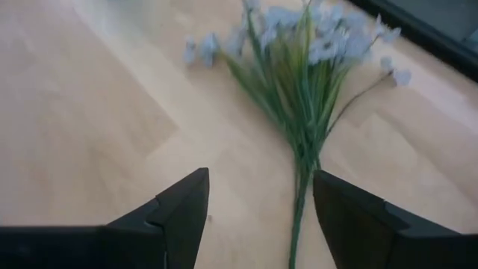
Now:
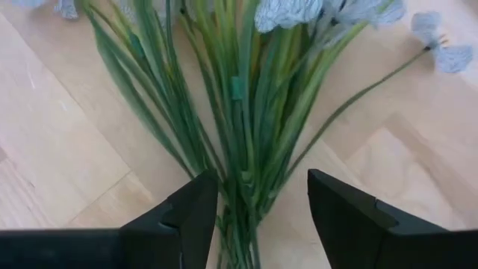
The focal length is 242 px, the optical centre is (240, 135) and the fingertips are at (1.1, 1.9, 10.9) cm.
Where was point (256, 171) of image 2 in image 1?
[315, 121]
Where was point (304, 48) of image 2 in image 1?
[328, 72]
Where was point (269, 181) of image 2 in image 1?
[321, 129]
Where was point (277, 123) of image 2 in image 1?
[320, 103]
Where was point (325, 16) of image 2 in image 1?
[338, 57]
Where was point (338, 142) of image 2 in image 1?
[351, 119]
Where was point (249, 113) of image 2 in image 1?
[310, 96]
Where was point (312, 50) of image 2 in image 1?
[333, 72]
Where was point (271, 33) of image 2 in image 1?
[314, 66]
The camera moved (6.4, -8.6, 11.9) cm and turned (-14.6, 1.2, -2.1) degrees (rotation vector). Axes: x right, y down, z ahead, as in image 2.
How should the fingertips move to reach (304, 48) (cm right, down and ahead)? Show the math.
In image 1: (328, 72)
Lens distortion: small
With the camera's turn undone = (328, 72) rotated by (14.6, -1.2, 2.1) degrees = (335, 4)
Parallax in y = 4 - 48 = -44 px
Pixels from centre = 4 - 135 = -131 px
Depth = (focal length * move down - pixels from centre * move ahead) / parallax = (242 * (-8.6) - (-131) * 11.9) / (-44) = (-2081.2 - (-1558.9)) / (-44) = -522.3 / (-44) = 11.9 cm
Right of the camera = (x - centre x) * depth / focal length = (304 - 240) * 11.9 / 242 = 3.1 cm
Down from the camera = (y - centre y) * depth / focal length = (48 - 135) * 11.9 / 242 = -4.3 cm
Offset = (right, down, depth) - fingertips = (3.1, -4.3, 11.9) - (1.1, 1.9, 10.9) = (2.0, -6.2, 1.0) cm
Between the fingers? no
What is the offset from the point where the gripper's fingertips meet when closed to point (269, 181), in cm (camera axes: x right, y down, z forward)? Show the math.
In image 1: (321, 129)
Lens distortion: small
With the camera's turn undone = (321, 129) rotated by (14.6, -1.2, 2.1) degrees = (320, 69)
Parallax in y = 69 - 181 = -112 px
Pixels from centre = 69 - 135 = -66 px
Depth = (focal length * move down - pixels from centre * move ahead) / parallax = (242 * (-8.6) - (-66) * 11.9) / (-112) = (-2081.2 - (-785.4)) / (-112) = -1295.8 / (-112) = 11.6 cm
Right of the camera = (x - centre x) * depth / focal length = (269 - 240) * 11.6 / 242 = 1.4 cm
Down from the camera = (y - centre y) * depth / focal length = (181 - 135) * 11.6 / 242 = 2.2 cm
Offset = (right, down, depth) - fingertips = (1.4, 2.2, 11.6) - (1.1, 1.9, 10.9) = (0.3, 0.3, 0.7) cm
Between the fingers? maybe
